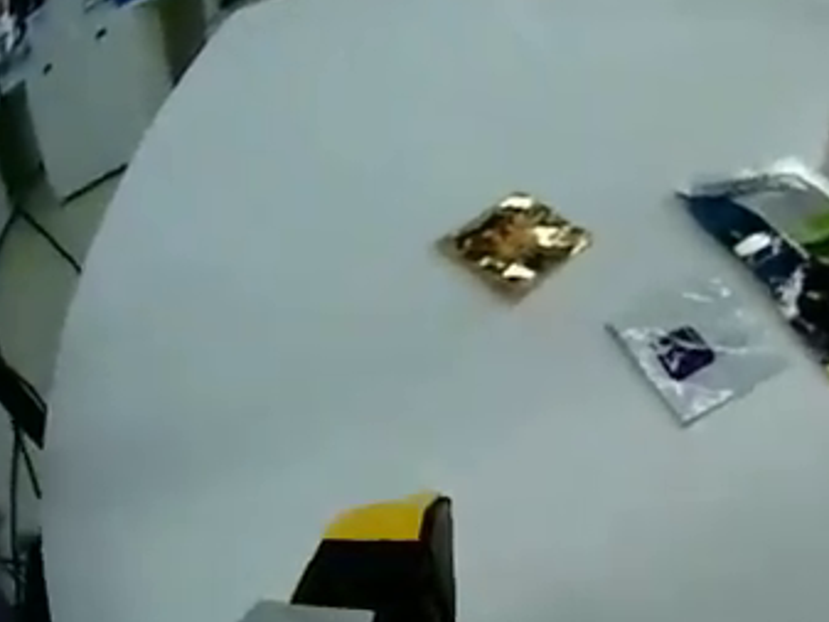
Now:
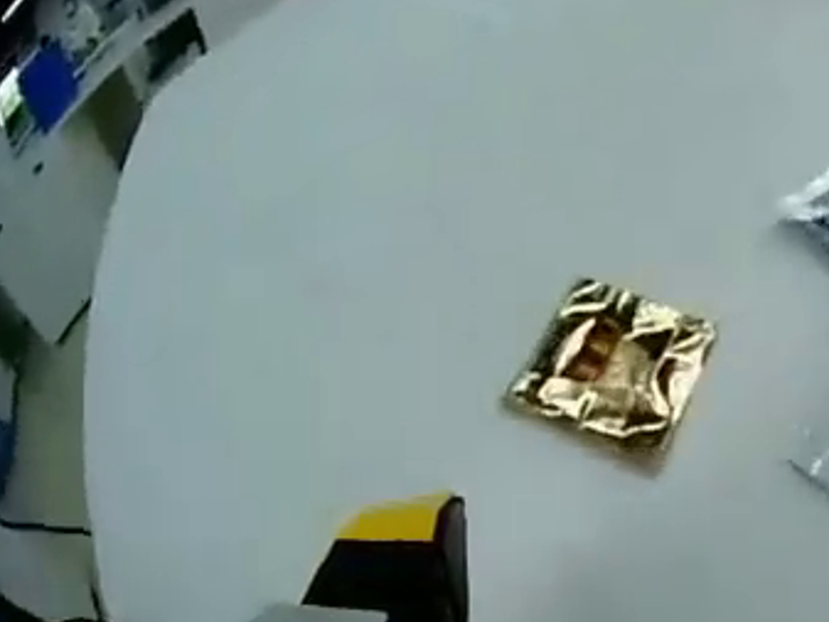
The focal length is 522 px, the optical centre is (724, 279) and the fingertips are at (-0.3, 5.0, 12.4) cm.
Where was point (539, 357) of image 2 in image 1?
[470, 227]
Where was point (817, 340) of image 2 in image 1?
[664, 263]
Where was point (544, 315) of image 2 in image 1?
[484, 205]
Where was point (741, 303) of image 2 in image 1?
[621, 231]
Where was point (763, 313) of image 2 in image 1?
[634, 239]
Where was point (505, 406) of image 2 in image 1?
[434, 247]
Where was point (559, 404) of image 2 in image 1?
[470, 251]
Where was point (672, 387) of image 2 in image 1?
[547, 258]
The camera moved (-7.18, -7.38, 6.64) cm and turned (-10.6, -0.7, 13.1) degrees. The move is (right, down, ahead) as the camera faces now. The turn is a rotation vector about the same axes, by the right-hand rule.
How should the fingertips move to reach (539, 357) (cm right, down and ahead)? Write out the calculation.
Same point in image 1: (470, 227)
Lens distortion: large, but it mostly cancels out here
With the camera's turn undone = (470, 227) rotated by (10.6, 0.7, -13.1) degrees = (455, 189)
Shift in y = 189 − 357 = -168 px
Pixels from centre = 189 − 279 = -90 px
Depth = (focal length × move down − pixels from centre × move ahead) / shift = (522 × (-7.38) − (-90) × 6.64) / (-168) = (-3852.36 − (-597.6)) / (-168) = -3254.76 / (-168) = 19.4 cm
Right of the camera ≈ -7.2 cm
Down from the camera ≈ 3.1 cm
Offset = (right, down, depth) − fingertips = (-7.2, 3.1, 19.4) − (-0.3, 5.0, 12.4) = (-6.9, -1.9, 7.0) cm
Between the fingers? no
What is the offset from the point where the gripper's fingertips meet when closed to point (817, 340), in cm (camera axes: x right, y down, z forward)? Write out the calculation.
Same point in image 1: (664, 263)
Lens distortion: small
With the camera's turn undone = (664, 263) rotated by (10.6, 0.7, -13.1) degrees = (656, 179)
Shift in x = 656 − 817 = -161 px
Pixels from centre = 656 − 724 = -68 px
Depth = (focal length × move right − pixels from centre × move ahead) / shift = (522 × (-7.18) − (-68) × 6.64) / (-161) = (-3747.96 − (-451.52)) / (-161) = -3296.44 / (-161) = 20.5 cm
Right of the camera = (x − centre x) × depth / focal length = (817 − 724) × 20.5 / 522 = 3.7 cm
Down from the camera = (y − centre y) × depth / focal length = (340 − 279) × 20.5 / 522 = 2.4 cm
Offset = (right, down, depth) − fingertips = (3.7, 2.4, 20.5) − (-0.3, 5.0, 12.4) = (4.0, -2.6, 8.1) cm
Between the fingers? no
